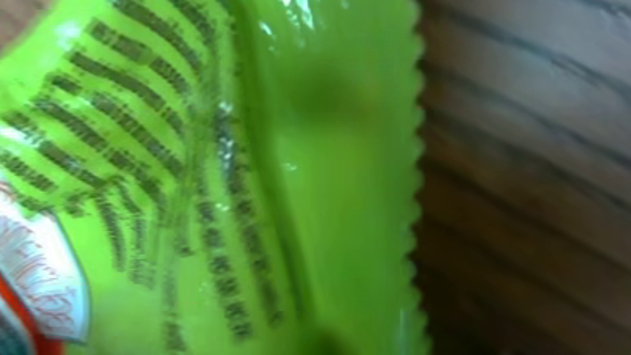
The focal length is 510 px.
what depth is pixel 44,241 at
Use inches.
3.5 inches
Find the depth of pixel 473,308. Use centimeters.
10.1 centimeters
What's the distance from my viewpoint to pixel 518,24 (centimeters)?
9.0 centimeters
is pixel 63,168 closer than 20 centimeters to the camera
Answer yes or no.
yes
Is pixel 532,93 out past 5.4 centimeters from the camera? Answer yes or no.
yes
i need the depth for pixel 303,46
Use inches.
3.5 inches
